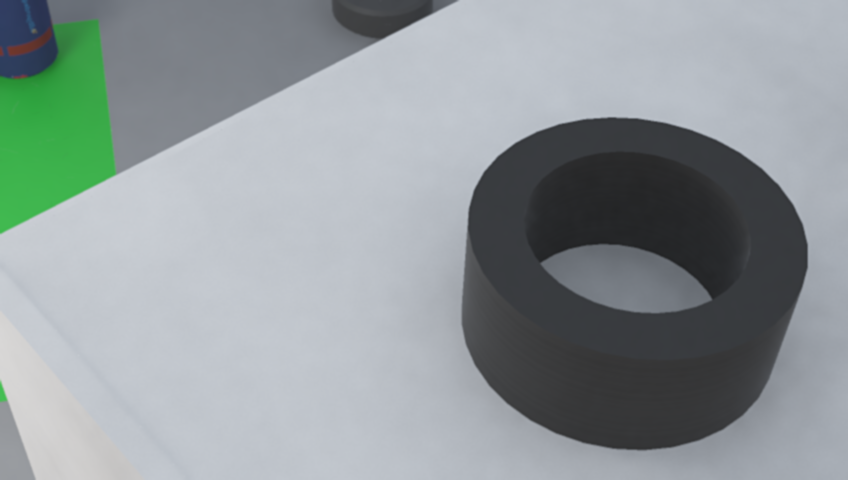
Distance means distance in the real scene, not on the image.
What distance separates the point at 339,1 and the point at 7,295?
0.876m

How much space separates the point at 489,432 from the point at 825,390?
0.119 metres

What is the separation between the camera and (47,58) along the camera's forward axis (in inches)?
48.62

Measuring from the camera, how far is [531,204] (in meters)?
0.438

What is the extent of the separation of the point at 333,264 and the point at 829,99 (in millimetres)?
235

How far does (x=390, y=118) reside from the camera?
53.1 cm

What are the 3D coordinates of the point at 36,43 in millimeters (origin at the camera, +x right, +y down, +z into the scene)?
(-376, -190, 1213)

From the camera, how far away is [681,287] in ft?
1.534

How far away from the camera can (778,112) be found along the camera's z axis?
1.771 feet

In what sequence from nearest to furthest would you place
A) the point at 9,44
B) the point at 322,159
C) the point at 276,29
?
the point at 322,159 → the point at 9,44 → the point at 276,29

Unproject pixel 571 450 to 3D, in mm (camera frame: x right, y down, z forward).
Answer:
(49, 70, 416)

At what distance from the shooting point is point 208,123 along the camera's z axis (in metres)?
1.198

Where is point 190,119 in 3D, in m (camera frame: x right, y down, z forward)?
(-0.224, -0.116, 1.202)

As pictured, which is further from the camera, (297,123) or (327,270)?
(297,123)

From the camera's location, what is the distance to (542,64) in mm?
559

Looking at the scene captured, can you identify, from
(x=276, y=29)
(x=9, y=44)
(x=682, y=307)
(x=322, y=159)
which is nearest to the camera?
(x=682, y=307)

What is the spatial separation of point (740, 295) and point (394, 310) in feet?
0.411

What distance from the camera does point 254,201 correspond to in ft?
1.620

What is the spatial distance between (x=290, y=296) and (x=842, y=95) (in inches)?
10.35

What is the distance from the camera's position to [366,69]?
55.3 cm

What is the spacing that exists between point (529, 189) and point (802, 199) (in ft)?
0.442

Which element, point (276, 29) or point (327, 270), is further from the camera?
point (276, 29)

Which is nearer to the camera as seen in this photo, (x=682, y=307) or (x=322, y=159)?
(x=682, y=307)
